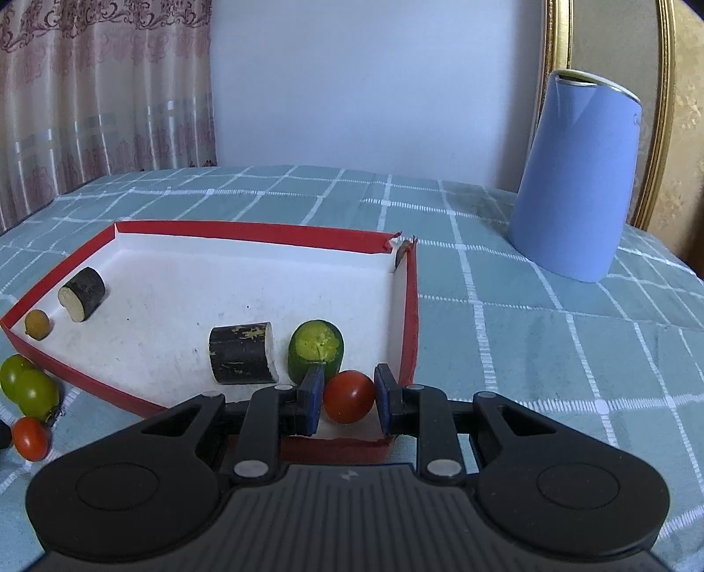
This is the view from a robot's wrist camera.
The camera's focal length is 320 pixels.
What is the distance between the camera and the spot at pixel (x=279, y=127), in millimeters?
1072 millimeters.
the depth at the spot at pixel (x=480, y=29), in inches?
25.6 inches.
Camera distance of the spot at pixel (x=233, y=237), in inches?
11.4 inches.
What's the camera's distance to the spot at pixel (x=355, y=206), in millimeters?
421 millimeters.
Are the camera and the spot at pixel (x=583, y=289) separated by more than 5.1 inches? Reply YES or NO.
YES.
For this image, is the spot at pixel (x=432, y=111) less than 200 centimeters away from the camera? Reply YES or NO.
YES.
